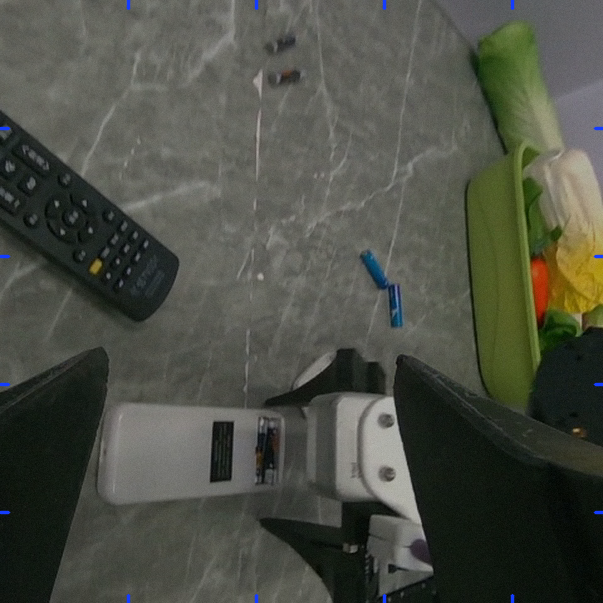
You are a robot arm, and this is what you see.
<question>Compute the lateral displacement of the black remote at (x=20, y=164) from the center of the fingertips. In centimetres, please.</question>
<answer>left by 11.9 centimeters</answer>
